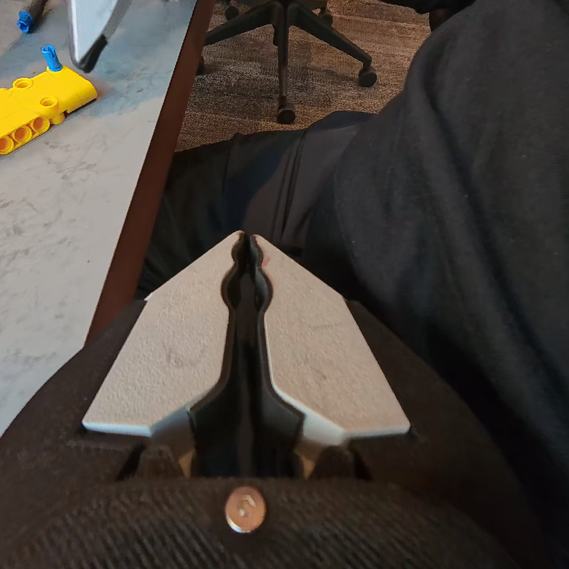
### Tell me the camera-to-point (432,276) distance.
109 millimeters.

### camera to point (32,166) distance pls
120 millimeters.

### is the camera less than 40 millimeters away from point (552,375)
No.

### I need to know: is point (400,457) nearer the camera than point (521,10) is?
Yes.

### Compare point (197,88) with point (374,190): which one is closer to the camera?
Point (374,190).

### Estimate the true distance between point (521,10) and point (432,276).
94 millimeters.

